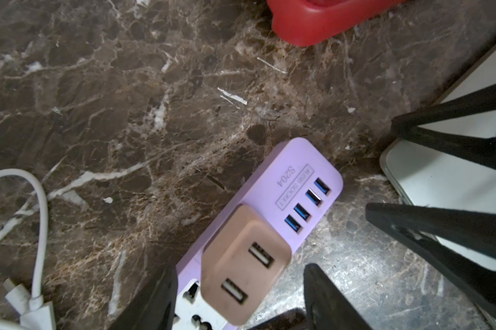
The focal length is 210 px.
The purple power strip lies at roughly 14.4 cm from the camera.
To center on the purple power strip, the arm must translate right.
The sideways and vertical offset from the gripper's axis to the laptop charger is 0.2 cm right and 0.7 cm up.
